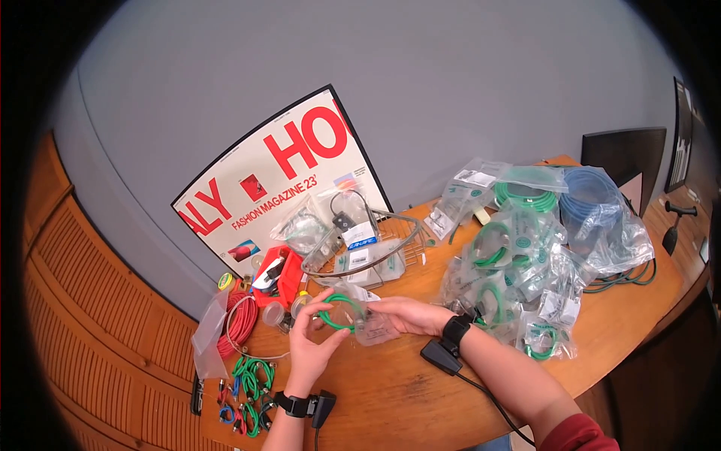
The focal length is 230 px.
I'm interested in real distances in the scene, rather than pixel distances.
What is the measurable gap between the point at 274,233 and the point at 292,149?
209mm

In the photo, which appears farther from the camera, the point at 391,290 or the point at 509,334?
the point at 391,290

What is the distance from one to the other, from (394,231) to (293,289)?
0.996 feet

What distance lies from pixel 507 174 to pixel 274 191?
1.878ft

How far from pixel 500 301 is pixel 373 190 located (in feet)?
1.301

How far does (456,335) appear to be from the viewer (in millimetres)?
325

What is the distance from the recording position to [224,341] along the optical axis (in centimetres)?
49.4

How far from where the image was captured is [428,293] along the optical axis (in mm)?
451

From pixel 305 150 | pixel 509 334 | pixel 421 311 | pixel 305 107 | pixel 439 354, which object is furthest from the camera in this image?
pixel 305 150

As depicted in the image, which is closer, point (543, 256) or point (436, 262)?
point (543, 256)

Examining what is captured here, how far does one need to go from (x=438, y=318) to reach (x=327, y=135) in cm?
43.8

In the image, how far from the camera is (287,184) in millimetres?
535

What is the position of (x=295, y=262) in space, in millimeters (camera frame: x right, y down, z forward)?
(-213, 31, 590)

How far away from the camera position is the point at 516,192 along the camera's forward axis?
0.477 m

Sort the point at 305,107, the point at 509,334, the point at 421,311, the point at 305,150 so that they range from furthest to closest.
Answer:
1. the point at 305,150
2. the point at 305,107
3. the point at 421,311
4. the point at 509,334

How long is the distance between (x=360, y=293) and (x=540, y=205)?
0.413 m

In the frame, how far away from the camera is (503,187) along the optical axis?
477 millimetres

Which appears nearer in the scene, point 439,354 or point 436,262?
point 439,354

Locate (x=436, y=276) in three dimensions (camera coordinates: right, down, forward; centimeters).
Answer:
(12.7, 5.4, 47.5)

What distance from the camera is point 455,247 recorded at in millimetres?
507

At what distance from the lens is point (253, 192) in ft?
1.742

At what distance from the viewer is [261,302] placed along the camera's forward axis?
22.71 inches

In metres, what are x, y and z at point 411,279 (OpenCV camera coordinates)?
(0.078, 0.062, 0.489)
